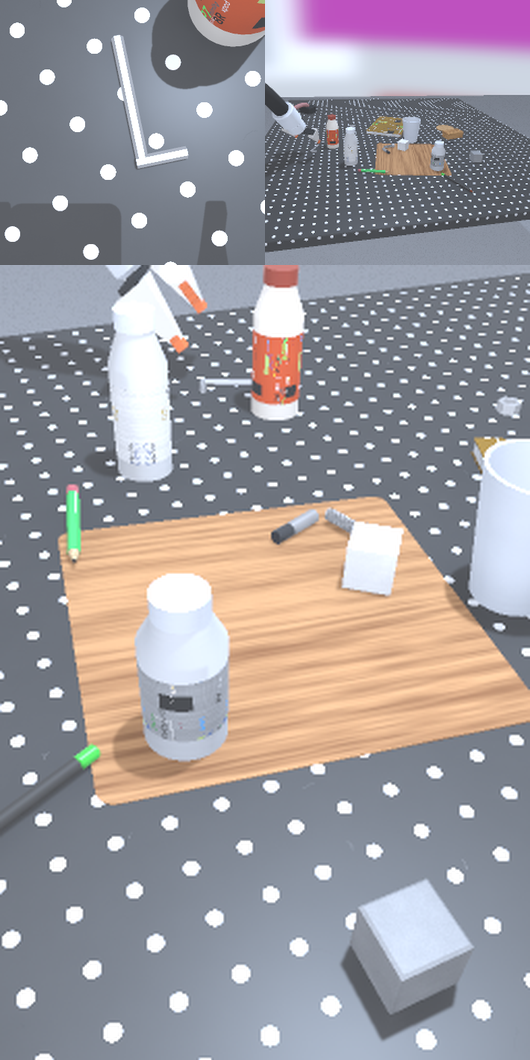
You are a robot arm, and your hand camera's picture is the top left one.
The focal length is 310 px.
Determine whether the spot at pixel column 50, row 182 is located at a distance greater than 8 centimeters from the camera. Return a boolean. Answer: True
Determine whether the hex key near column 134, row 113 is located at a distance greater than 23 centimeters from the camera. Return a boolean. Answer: False
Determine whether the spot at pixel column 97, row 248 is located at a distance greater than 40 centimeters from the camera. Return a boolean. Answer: False
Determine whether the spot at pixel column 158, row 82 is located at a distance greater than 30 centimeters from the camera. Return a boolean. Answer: False
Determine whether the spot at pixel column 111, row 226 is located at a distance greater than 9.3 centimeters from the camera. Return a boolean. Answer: True
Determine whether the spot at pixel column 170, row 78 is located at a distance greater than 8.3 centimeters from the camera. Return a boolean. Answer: True
